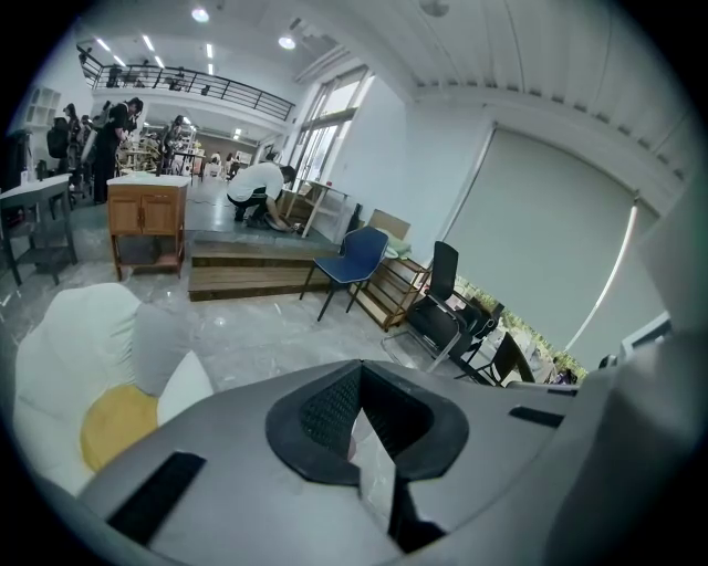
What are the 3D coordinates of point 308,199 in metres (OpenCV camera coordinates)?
(-0.868, -1.409, 2.648)

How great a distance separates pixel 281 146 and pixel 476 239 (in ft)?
20.82

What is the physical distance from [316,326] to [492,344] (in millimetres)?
1629

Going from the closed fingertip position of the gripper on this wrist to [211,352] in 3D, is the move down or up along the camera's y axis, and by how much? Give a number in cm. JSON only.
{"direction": "down", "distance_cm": 34.7}

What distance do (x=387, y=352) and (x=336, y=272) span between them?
2.580ft

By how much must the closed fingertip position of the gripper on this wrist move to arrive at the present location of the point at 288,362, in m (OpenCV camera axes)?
(-0.434, 0.438, 0.801)

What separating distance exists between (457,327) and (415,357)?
456 mm

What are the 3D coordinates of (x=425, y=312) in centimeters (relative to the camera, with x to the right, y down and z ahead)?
(51.2, 24.0, 121.9)

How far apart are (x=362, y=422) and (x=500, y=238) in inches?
75.67

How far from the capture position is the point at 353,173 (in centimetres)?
239.9

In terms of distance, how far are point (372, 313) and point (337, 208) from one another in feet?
6.01

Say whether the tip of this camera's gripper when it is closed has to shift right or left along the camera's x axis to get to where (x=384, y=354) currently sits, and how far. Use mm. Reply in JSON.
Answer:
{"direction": "right", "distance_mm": 203}

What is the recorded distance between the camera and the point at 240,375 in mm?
704

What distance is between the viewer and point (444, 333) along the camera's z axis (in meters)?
1.07

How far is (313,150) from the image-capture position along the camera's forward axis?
377.9 centimetres

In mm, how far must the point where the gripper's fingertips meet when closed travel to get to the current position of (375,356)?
1255

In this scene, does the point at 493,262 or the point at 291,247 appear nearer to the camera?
the point at 493,262

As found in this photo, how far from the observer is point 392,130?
188.1 centimetres

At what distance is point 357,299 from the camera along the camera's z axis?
1.79 metres

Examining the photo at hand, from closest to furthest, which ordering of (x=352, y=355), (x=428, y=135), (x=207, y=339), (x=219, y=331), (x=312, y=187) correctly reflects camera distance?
(x=207, y=339)
(x=219, y=331)
(x=352, y=355)
(x=428, y=135)
(x=312, y=187)

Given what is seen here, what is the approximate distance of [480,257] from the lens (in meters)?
1.49

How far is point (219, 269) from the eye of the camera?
1179 millimetres

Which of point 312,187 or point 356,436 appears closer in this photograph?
point 356,436

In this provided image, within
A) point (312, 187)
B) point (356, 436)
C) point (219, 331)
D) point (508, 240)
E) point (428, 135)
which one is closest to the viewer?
point (356, 436)

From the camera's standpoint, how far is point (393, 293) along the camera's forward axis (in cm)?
194.3

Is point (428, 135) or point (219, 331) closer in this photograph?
point (219, 331)

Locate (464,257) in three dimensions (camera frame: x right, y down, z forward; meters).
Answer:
(1.126, -0.258, 1.606)
